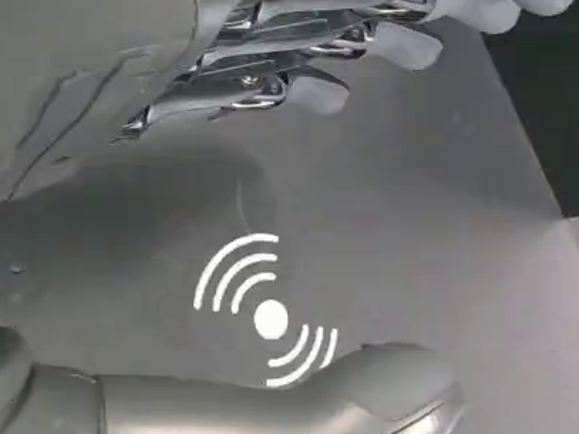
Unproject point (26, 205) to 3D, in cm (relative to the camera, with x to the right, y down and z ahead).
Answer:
(-6.6, -0.3, 16.9)

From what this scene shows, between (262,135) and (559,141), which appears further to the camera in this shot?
(559,141)

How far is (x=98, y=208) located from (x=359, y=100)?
0.362 ft

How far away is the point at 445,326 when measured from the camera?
25.8 centimetres

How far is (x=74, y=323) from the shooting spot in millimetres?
174

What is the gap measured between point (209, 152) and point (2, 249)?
0.214 feet

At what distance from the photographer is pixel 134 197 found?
0.19 m

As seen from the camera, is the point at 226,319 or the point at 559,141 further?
the point at 559,141

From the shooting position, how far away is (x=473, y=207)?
0.28 meters

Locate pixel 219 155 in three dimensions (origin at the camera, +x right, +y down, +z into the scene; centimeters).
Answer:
(-2.1, -2.0, 20.4)

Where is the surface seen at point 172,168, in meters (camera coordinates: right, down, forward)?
(-0.034, -0.015, 0.194)

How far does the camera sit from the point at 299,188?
0.22 metres

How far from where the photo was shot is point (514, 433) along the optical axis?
0.907ft

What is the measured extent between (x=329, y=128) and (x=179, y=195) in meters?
0.07

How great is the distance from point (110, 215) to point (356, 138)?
0.328 ft

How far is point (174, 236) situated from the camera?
19.2 centimetres

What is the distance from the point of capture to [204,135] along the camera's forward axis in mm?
201

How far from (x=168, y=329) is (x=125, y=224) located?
3.3 cm

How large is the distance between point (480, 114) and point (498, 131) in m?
0.01

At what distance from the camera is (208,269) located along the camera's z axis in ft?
0.65
